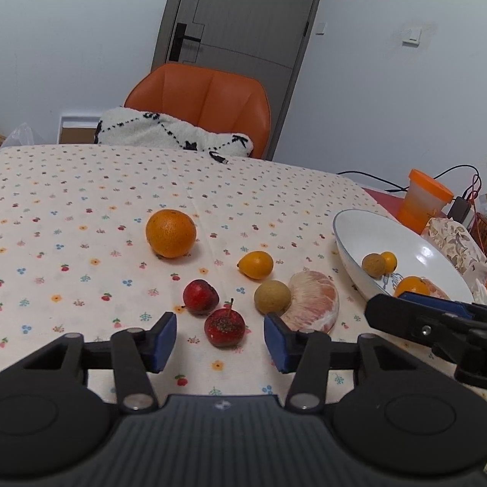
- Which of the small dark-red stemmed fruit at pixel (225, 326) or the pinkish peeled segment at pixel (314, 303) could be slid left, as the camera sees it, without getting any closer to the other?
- The small dark-red stemmed fruit
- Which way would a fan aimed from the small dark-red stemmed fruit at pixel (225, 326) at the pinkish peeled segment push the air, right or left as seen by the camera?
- Right
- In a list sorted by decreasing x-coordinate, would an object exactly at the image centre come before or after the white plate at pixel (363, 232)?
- After
